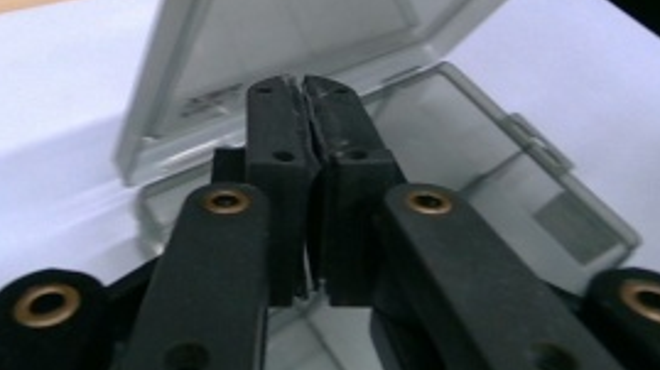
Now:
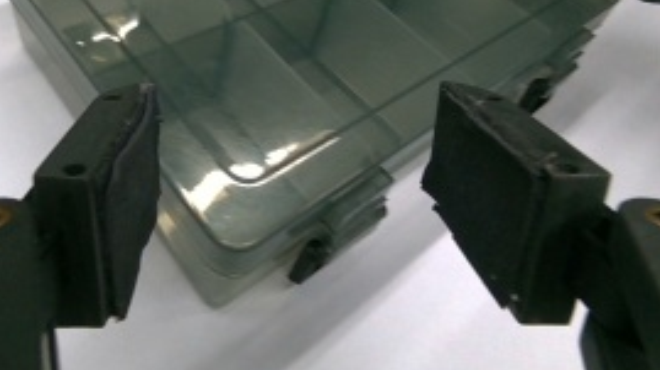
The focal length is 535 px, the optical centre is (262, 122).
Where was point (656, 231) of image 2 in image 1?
on the gripper
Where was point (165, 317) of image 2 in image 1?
out of view
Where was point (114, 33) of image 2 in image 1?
hidden
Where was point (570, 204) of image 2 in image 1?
on the gripper
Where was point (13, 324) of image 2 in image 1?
on the gripper
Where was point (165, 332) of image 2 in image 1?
out of view
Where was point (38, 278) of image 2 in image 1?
on the gripper
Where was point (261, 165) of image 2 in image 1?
out of view
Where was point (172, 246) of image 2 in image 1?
out of view
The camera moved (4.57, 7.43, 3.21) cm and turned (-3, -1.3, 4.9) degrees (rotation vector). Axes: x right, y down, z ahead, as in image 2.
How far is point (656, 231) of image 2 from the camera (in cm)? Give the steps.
In image 1: it moves with the camera, so can't triangulate
Depth by eye ≈ 6.6 cm
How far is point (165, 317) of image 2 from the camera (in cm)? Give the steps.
In image 1: out of view, so can't triangulate
Depth by eye ≈ 14.9 cm
